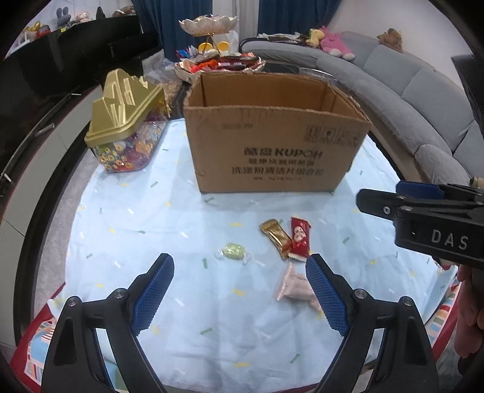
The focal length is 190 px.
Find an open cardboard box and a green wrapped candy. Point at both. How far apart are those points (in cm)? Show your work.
Open cardboard box: at (272, 145), depth ≈ 21.4 cm
Green wrapped candy: at (232, 251), depth ≈ 23.6 cm
Gap in the image plane ≈ 14.1 cm
Depth gap = 23.6 - 21.4 = 2.2 cm
Straight-line distance = sqrt(gap in the image plane^2 + depth gap^2) = sqrt(14.1^2 + 2.2^2) = 14.3 cm
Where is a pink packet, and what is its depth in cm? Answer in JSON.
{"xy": [292, 287], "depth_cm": 19.1}
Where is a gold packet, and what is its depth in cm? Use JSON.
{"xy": [277, 237], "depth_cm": 24.6}
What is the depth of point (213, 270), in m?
0.228
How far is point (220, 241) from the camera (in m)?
0.251
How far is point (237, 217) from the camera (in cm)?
27.2
